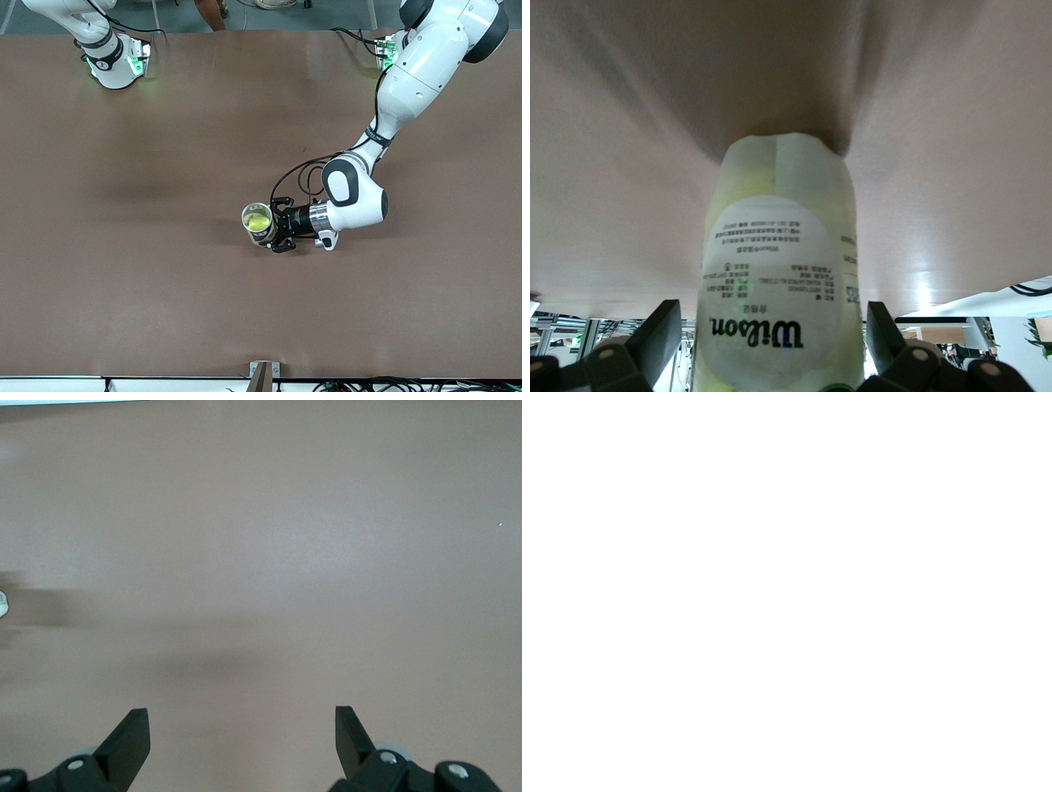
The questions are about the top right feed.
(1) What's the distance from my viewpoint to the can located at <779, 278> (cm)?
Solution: Close to 11.5 cm.
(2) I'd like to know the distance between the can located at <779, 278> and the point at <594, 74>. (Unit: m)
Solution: Straight line: 0.106 m.
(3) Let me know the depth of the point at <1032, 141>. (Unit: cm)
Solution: Depth: 16.1 cm.
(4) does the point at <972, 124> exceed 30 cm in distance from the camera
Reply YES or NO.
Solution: NO
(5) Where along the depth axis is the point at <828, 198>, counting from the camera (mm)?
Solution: I'd estimate 134 mm.
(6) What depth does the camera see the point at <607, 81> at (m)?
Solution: 0.125 m, roughly.
